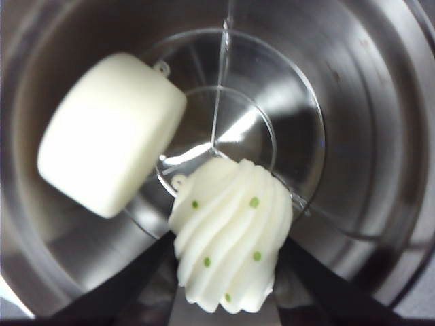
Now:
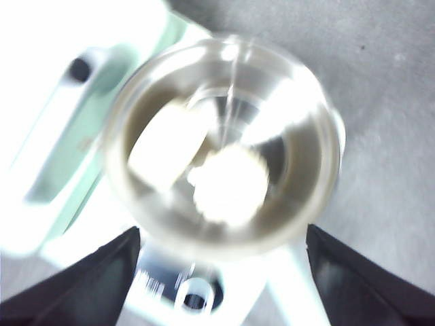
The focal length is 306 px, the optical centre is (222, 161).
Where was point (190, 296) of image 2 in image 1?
out of view
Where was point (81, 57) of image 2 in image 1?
out of view
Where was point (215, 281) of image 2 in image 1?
hidden
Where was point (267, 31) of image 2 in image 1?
out of view
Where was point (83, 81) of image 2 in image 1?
out of view
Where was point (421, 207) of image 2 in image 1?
out of view
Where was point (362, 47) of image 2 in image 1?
out of view
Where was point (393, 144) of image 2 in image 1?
out of view
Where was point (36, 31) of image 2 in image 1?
out of view
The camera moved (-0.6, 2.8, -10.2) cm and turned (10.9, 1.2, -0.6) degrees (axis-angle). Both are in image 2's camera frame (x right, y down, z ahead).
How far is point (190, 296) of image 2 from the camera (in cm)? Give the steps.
Same point in image 1: out of view, so can't triangulate
Depth by eye ≈ 26.6 cm
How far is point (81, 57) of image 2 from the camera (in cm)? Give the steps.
Same point in image 1: out of view, so can't triangulate
Depth by eye ≈ 20.6 cm
